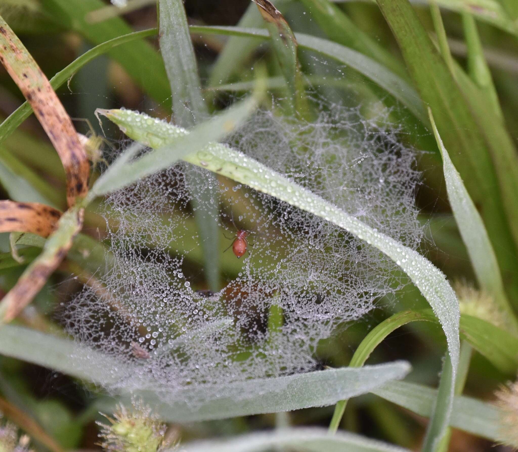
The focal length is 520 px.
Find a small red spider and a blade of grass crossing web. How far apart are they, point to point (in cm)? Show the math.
Small red spider: pixel (239, 241), depth ≈ 11.1 cm
Blade of grass crossing web: pixel (319, 208), depth ≈ 8.0 cm
Gap in the image plane ≈ 1.5 cm
Depth gap = 11.1 - 8.0 = 3.1 cm
Straight-line distance = √(gap in the image plane² + depth gap²) = √(1.5² + 3.1²) = 3.4 cm
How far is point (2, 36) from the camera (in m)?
0.09
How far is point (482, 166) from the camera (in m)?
0.11
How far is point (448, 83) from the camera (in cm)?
10.3
